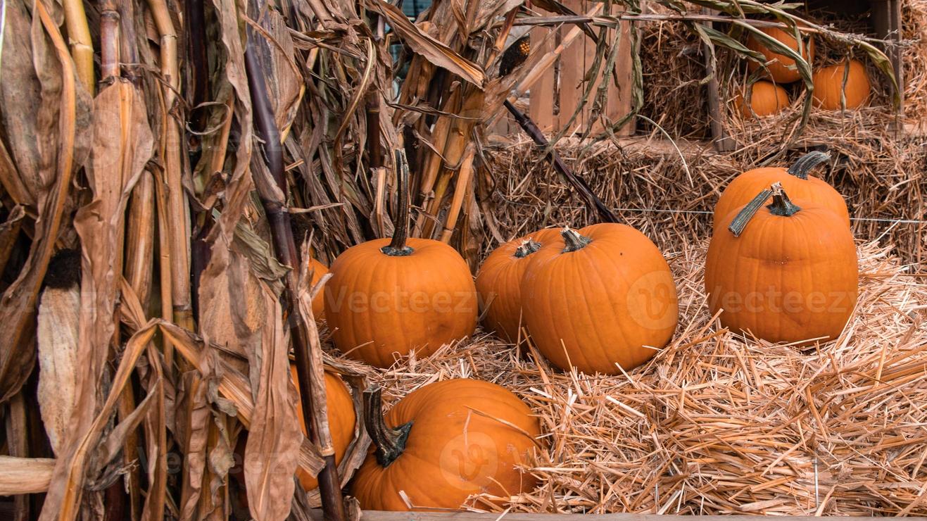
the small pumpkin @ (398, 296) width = 27 cm
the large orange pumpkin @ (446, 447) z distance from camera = 162 cm
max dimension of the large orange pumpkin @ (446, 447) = 28 cm
